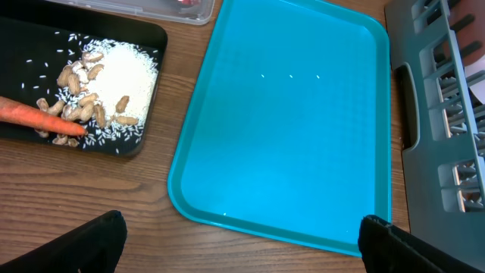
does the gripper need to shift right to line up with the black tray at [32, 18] No
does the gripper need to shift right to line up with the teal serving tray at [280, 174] Yes
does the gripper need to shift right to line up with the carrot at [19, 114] No
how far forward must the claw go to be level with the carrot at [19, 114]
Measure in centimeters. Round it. Around 19 centimeters forward.
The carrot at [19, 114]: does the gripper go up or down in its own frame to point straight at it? In the gripper frame, the vertical direction toward the carrot at [19, 114] is down.
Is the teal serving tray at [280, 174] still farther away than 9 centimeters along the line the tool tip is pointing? Yes
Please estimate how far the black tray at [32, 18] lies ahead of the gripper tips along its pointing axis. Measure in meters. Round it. 0.30 meters.
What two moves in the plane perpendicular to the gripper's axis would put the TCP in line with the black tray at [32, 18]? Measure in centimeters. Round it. The sideways and vertical offset from the gripper's axis to the black tray at [32, 18] is 29 centimeters left and 7 centimeters up.
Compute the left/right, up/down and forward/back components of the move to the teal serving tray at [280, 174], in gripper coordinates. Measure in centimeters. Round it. It's 5 centimeters right, 12 centimeters down and 21 centimeters forward in the gripper's frame.
